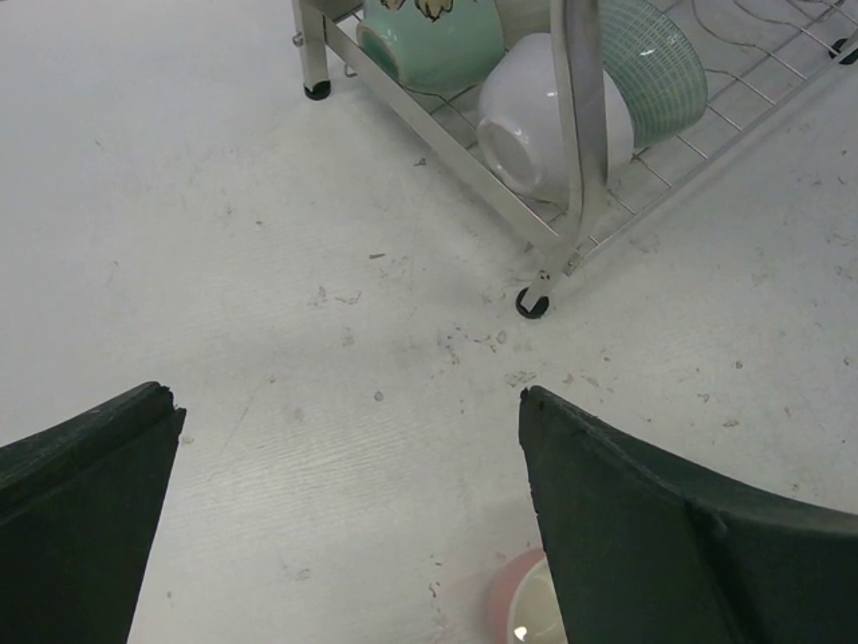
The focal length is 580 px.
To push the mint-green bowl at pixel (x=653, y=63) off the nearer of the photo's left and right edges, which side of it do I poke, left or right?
left
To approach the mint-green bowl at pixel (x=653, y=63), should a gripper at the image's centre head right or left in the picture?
right
